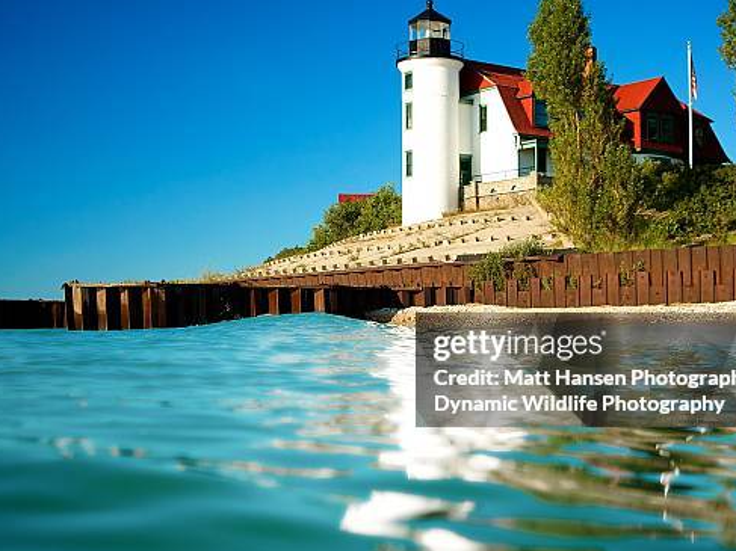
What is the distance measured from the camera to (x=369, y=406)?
6.10 meters

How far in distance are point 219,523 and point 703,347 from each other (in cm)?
1059

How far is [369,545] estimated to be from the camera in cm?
276

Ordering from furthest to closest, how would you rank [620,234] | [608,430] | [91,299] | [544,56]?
1. [544,56]
2. [620,234]
3. [91,299]
4. [608,430]

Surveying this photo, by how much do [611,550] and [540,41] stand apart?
42057 mm

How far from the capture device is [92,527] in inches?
115

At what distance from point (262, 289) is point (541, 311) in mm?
7753

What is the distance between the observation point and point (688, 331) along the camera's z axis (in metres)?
15.7

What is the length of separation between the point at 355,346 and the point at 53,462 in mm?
8788

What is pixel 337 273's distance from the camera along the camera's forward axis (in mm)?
31136

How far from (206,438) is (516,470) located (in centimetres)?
177

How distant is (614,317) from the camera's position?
67.1 ft

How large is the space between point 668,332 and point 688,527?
13.2m

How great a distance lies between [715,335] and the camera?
14834 mm

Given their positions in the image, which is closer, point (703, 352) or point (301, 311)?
point (703, 352)

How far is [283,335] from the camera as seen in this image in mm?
14817

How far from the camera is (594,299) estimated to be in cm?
2351

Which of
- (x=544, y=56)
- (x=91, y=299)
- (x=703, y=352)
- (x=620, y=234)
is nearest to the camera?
(x=703, y=352)

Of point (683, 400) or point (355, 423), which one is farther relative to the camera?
point (683, 400)

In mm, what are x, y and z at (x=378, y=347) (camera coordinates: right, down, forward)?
(153, 1073, 12230)

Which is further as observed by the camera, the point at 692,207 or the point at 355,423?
the point at 692,207

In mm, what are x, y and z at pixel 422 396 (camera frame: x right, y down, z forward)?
(443, 990, 6792)

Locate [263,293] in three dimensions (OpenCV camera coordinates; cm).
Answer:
(-274, 48, 2159)
